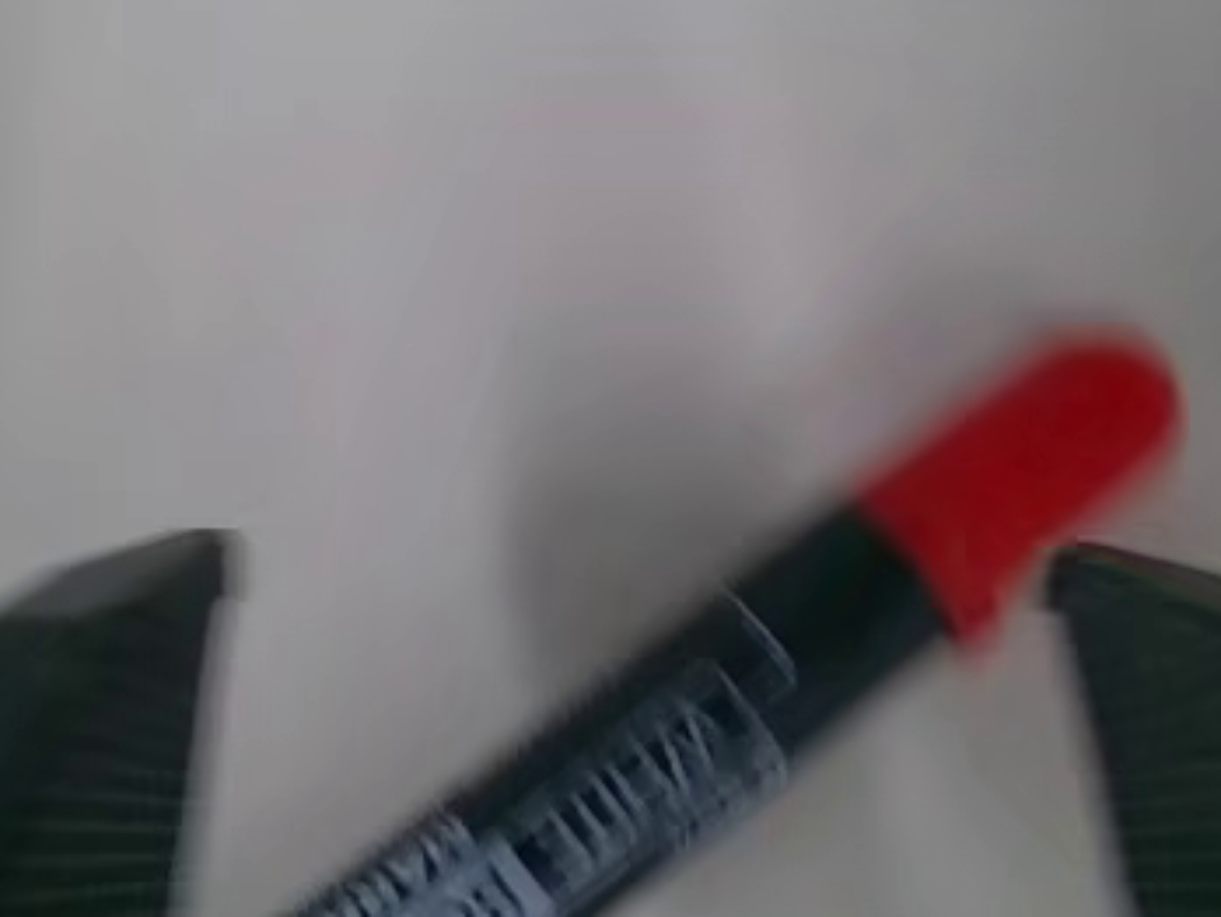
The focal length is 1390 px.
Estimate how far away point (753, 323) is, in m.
0.140
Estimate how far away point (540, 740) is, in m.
0.118
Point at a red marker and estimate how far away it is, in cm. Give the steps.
Location: (624, 817)
Edges: (551, 725), (667, 873)
Apparent size = sqrt((667 - 551)^2 + (873 - 725)^2) = 188 px
Physical size: about 1.6 cm
Distance = focal length * physical size / apparent size = 1390 * 1.6 / 188 = 11.8 cm
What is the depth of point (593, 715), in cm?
11.8
